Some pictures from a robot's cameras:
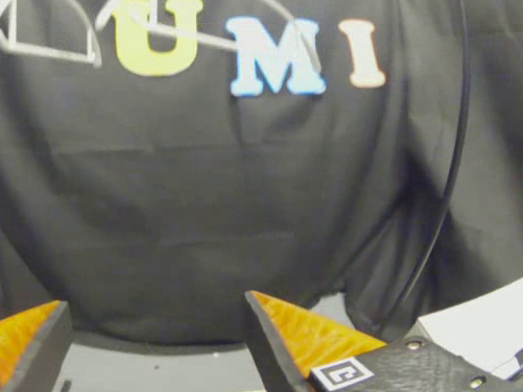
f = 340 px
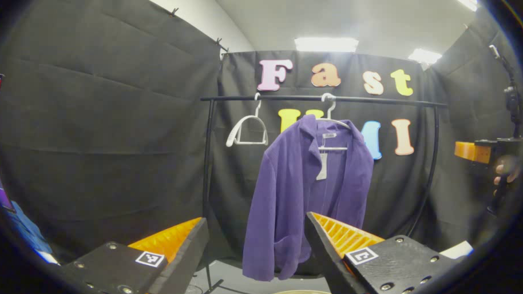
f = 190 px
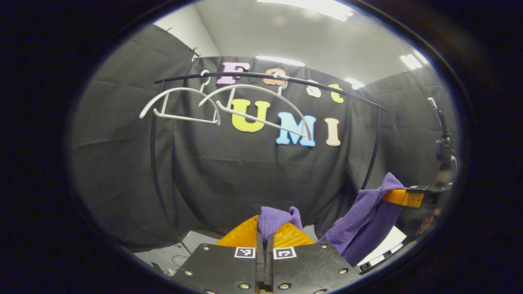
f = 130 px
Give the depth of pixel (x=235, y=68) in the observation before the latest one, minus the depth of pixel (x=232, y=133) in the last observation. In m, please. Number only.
0.444
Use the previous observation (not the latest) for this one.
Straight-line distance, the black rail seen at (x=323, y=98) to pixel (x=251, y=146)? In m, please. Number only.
0.788
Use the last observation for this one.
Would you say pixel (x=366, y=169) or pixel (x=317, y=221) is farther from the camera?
pixel (x=317, y=221)
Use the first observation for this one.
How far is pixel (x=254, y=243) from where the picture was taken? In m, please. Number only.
1.174
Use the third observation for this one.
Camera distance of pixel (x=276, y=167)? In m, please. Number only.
1.021
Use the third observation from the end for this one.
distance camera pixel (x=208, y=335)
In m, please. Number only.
1.195
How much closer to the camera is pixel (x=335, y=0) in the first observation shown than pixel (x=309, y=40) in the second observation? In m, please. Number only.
1.630
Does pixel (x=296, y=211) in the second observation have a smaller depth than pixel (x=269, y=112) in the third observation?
yes
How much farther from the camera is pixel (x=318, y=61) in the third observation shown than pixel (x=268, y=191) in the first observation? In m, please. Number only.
0.972
